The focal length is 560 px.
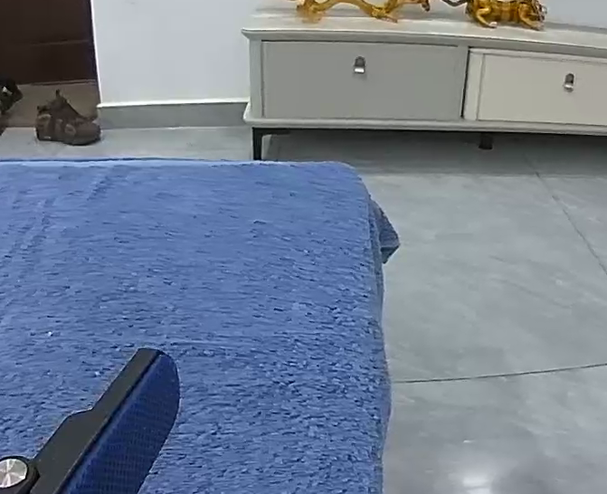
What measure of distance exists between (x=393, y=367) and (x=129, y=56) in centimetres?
146.7

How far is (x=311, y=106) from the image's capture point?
62.89 inches

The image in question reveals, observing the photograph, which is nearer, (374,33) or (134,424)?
(134,424)

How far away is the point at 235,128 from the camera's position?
76.21 inches

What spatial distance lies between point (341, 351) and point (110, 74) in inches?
72.03

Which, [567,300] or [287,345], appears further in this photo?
[567,300]

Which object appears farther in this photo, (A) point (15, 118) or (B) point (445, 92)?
(A) point (15, 118)

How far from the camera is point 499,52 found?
147.6 centimetres

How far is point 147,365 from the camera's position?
113 mm

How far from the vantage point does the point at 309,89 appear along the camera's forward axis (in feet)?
5.14

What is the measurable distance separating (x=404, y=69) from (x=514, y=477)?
3.799ft

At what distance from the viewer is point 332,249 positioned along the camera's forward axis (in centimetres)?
45.8

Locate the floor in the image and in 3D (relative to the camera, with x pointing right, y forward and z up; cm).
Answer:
[574, 307], at (56.7, 107.8, -13.6)

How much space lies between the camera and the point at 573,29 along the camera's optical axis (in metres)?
1.61

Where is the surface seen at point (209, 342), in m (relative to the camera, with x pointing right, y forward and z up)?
(-0.064, 0.370, -0.064)

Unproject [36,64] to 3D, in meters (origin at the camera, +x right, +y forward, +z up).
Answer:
(-1.389, 2.498, 0.871)

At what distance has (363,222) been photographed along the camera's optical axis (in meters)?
0.50

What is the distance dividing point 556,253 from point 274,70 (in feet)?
3.01
